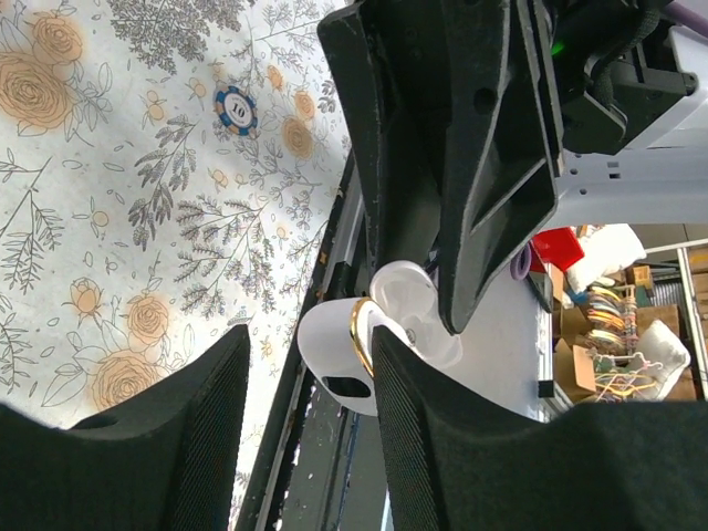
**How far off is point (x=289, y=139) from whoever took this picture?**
41.8 cm or so.

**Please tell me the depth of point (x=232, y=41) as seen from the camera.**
I'd say 38.4 cm.

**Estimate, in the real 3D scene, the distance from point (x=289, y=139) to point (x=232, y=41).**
Around 9.1 cm, point to point.

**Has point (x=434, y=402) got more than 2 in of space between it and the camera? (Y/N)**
Y

